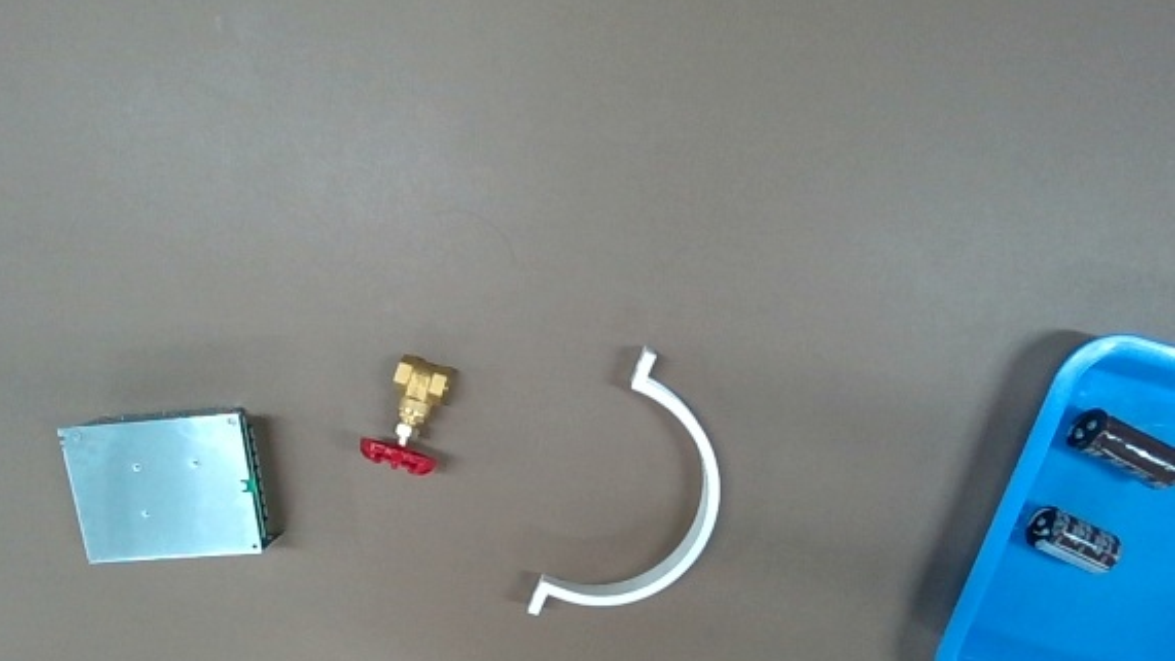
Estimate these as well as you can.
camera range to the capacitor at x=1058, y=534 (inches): 20
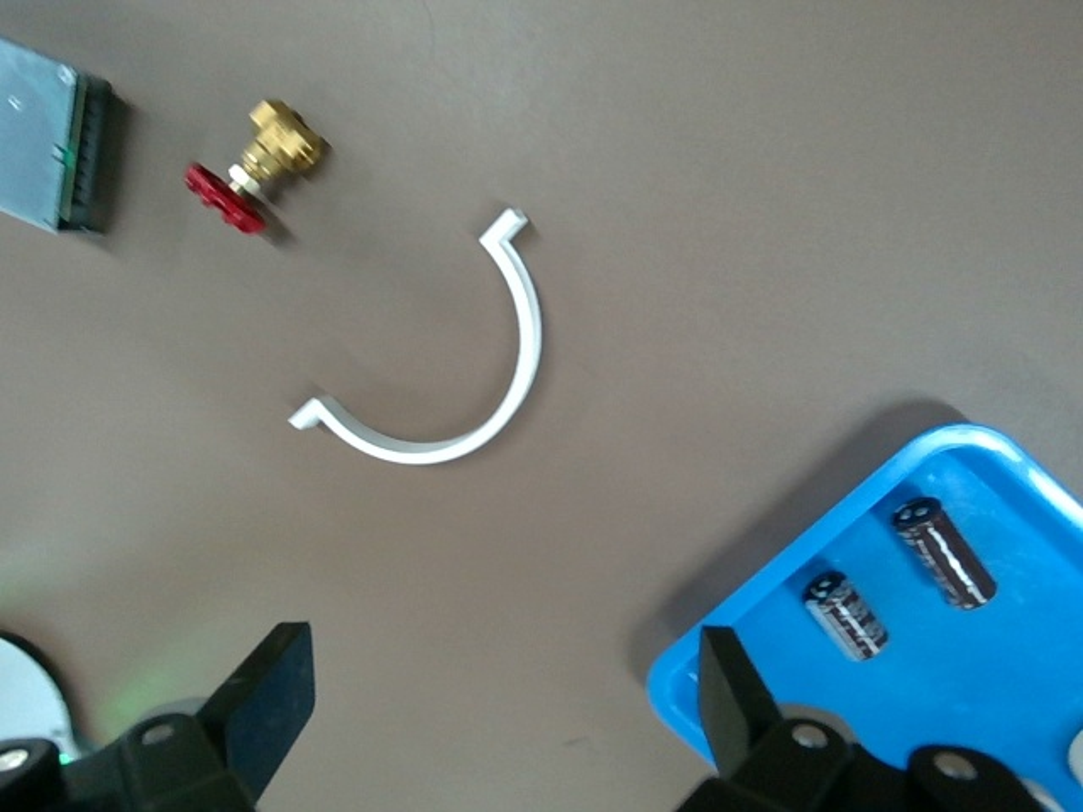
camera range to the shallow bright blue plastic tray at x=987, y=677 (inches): 16
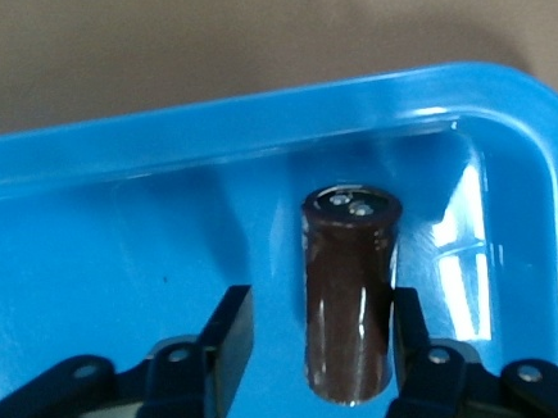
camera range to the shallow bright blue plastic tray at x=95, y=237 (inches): 7
